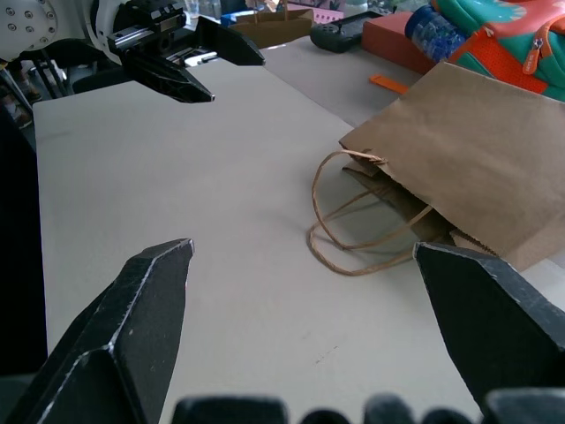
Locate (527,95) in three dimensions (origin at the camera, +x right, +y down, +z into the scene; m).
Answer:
(0.227, -0.107, 0.313)

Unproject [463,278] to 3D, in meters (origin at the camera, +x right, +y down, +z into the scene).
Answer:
(0.044, 0.015, 0.082)

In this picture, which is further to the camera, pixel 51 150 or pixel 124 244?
pixel 51 150

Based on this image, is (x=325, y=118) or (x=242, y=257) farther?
(x=325, y=118)

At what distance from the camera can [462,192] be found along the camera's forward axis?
28.7 cm

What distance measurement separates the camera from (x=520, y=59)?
1.298ft

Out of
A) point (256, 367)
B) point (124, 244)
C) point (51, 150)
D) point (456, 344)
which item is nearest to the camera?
point (456, 344)

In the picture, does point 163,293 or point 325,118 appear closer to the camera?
point 163,293

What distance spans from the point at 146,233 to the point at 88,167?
16.7cm

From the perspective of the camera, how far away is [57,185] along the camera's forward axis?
42.4 centimetres

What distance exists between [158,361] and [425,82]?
397 mm

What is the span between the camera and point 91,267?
32.7cm

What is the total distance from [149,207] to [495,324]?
0.367m

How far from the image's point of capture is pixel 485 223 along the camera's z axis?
0.266m

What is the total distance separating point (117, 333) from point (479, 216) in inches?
11.09

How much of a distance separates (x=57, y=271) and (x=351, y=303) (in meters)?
0.271

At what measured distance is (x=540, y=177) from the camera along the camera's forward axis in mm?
263

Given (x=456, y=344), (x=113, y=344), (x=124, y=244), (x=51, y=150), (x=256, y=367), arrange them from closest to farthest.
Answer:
(x=113, y=344) → (x=456, y=344) → (x=256, y=367) → (x=124, y=244) → (x=51, y=150)

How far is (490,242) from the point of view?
0.260 meters

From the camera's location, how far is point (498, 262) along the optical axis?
0.077m

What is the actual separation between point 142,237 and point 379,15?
67.5 cm

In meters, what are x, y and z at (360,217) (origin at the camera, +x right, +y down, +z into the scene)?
(0.083, 0.004, 0.350)

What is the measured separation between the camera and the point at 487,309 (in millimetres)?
73
